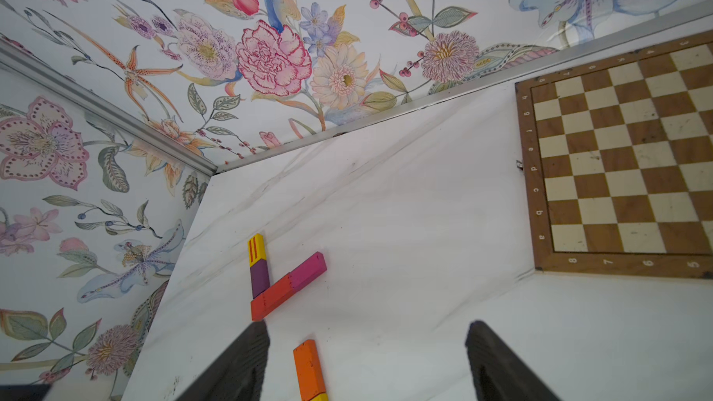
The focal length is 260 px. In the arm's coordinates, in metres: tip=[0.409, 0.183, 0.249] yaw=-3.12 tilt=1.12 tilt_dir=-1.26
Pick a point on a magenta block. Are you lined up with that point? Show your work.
Magenta block: at (312, 268)
Where the gripper would land if lowered vertically: (482, 362)
Gap right in the picture ≈ -0.220 m
Gap up in the picture ≈ 0.117 m
Picture right, in the arm's axes = (cos(yaw), sin(yaw)) = (cos(-3.12), sin(-3.12)) = (-1.000, -0.022)
Picture up, in the arm's axes = (-sin(yaw), cos(yaw)) = (0.022, -1.000)
Move = gap right × picture right + gap up × picture up = -0.220 × (-1.000, -0.022) + 0.117 × (0.022, -1.000) = (0.223, -0.112) m
Target = tip + move = (0.409, 0.183) + (0.223, -0.112) = (0.632, 0.071) m
Distance to move = √(0.223² + (-0.112)²) = 0.250 m
Lined up (within 0.02 m)? 0.250 ≥ 0.02, so no
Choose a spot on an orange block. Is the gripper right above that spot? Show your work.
Orange block: at (312, 388)
Where the gripper would land if lowered vertically: (482, 362)
Gap right in the picture ≈ -0.201 m
Gap up in the picture ≈ -0.025 m
Picture right, in the arm's axes = (cos(yaw), sin(yaw)) = (cos(-3.12), sin(-3.12)) = (-1.000, -0.022)
Picture up, in the arm's axes = (-sin(yaw), cos(yaw)) = (0.022, -1.000)
Move = gap right × picture right + gap up × picture up = -0.201 × (-1.000, -0.022) + (-0.025) × (0.022, -1.000) = (0.200, 0.029) m
Target = tip + move = (0.409, 0.183) + (0.200, 0.029) = (0.609, 0.212) m
Distance to move = √(0.200² + 0.029²) = 0.202 m
Lined up (within 0.02 m)? 0.202 ≥ 0.02, so no
